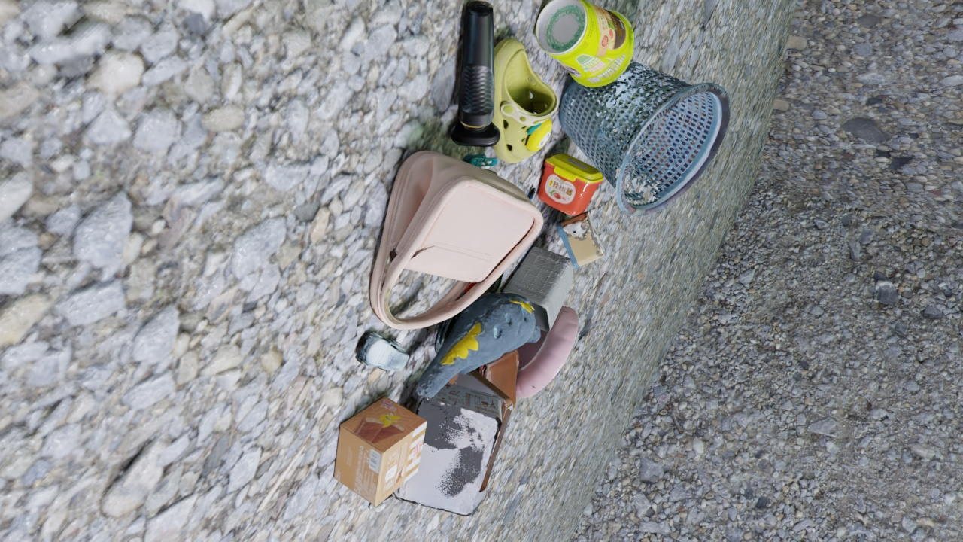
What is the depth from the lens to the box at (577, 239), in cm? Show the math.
Edge pixels: (571, 217), (589, 263)
Physical span across the line of sight ~ 8.8 cm
Span in the image = sqrt((589 - 571)**2 + (263 - 217)**2) = 49 px
Focal length ~ 690 px
Distance = focal length * physical span / span in the image = 690 * 8.8 / 49 = 123.9 cm
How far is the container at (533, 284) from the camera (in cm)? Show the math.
Edge pixels: (535, 246), (547, 331)
Physical span across the line of sight ~ 15.1 cm
Span in the image = sqrt((547 - 535)**2 + (331 - 246)**2) = 86 px
Distance = focal length * physical span / span in the image = 690 * 15.1 / 86 = 121.2 cm
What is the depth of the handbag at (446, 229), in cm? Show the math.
Edge pixels: (463, 160), (406, 330)
Physical span across the line of sight ~ 22.3 cm
Span in the image = sqrt((463 - 406)**2 + (330 - 160)**2) = 179 px
Distance = focal length * physical span / span in the image = 690 * 22.3 / 179 = 86.0 cm
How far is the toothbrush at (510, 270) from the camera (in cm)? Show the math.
Edge pixels: (535, 189), (494, 292)
Physical span across the line of sight ~ 18.2 cm
Span in the image = sqrt((535 - 494)**2 + (292 - 189)**2) = 111 px
Distance = focal length * physical span / span in the image = 690 * 18.2 / 111 = 113.1 cm
